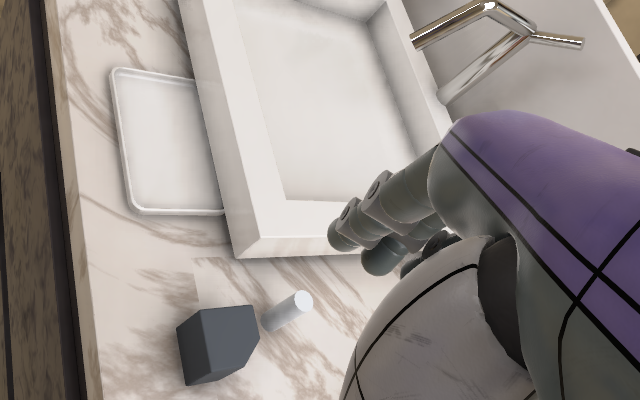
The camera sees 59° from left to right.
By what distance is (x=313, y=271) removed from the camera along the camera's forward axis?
0.600m

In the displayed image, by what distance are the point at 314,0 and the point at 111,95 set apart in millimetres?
362

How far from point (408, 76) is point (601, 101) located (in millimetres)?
250

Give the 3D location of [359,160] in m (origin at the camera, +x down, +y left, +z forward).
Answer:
(-0.050, -0.050, 0.711)

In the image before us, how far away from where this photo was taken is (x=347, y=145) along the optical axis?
71.1 centimetres

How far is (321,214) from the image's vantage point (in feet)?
1.827

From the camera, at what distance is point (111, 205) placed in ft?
1.642

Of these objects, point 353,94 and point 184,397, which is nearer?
point 184,397

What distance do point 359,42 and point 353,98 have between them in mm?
122

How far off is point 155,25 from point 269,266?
0.300m

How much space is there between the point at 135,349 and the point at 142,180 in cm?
15.6

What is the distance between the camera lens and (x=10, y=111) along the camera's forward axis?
29.47 inches

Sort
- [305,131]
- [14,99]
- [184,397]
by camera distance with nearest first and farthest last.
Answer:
[184,397], [305,131], [14,99]

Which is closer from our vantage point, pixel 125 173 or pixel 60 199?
pixel 125 173

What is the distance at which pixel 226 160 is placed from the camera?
0.552 m

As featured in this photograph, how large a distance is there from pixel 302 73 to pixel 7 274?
46.1cm

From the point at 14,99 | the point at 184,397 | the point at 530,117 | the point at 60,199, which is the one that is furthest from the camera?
the point at 14,99

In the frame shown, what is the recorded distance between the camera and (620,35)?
705 millimetres

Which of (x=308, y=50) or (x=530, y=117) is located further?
(x=308, y=50)

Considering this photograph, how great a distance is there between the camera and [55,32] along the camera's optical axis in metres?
0.567

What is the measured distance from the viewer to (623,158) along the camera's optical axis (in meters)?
0.088

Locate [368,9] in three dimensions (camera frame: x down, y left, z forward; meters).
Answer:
(-0.285, -0.073, 0.848)

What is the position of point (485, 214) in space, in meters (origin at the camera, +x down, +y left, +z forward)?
(0.003, -0.029, 0.100)
